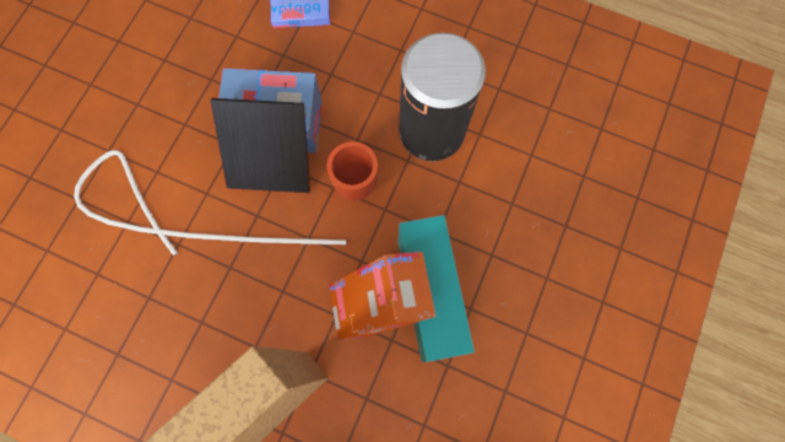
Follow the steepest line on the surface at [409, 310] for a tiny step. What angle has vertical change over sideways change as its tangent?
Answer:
Roughly 30 degrees.
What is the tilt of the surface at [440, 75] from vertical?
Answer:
Roughly 90 degrees.
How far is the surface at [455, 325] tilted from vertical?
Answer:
Roughly 90 degrees.
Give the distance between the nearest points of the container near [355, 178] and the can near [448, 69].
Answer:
Roughly 3.5 centimetres.
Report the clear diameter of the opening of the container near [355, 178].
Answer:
Roughly 3.8 centimetres.
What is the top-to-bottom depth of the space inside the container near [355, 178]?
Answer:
Roughly 3.6 centimetres.
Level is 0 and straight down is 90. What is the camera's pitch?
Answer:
Roughly 75 degrees.
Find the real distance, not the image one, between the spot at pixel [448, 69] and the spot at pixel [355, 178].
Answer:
Roughly 15.1 centimetres.
